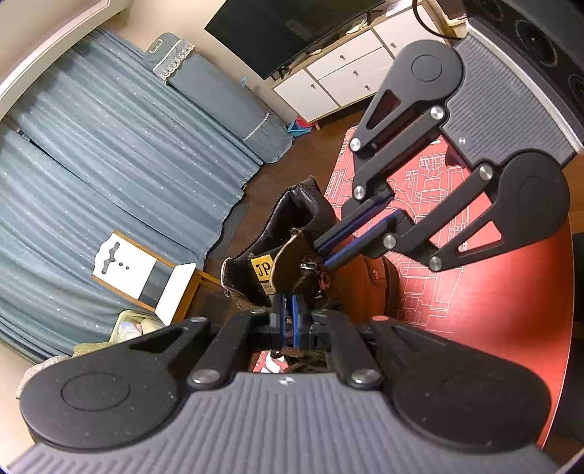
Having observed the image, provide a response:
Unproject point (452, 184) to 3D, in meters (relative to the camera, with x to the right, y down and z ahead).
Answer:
(0.218, -0.063, 0.307)

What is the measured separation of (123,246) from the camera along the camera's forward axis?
1.638m

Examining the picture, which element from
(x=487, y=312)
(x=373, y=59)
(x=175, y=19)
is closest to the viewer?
(x=487, y=312)

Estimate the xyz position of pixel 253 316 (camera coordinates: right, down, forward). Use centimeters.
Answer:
(-1.4, 3.5, 10.9)

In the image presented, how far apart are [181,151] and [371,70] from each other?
71.10 inches

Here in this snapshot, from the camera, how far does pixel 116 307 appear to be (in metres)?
1.829

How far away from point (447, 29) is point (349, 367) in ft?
6.290

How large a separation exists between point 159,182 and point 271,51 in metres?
1.481

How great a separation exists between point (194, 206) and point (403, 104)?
251.3cm

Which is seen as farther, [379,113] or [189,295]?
[189,295]

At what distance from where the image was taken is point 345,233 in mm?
151

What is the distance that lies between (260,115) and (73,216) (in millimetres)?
1916

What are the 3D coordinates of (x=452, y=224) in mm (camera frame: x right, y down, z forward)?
(198, -10, 282)

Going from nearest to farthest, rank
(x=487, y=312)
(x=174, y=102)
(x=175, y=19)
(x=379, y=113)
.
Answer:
(x=379, y=113) < (x=487, y=312) < (x=175, y=19) < (x=174, y=102)

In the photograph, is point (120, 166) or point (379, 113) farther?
point (120, 166)

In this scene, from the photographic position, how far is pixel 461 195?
10.6cm

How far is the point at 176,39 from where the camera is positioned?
1831 mm

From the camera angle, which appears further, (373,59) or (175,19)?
(175,19)

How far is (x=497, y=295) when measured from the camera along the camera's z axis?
20.3cm

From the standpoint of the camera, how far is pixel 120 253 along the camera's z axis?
1.619 meters

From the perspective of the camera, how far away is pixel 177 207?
2.332 metres

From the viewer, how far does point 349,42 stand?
143.9 centimetres

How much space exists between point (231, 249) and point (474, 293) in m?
2.177
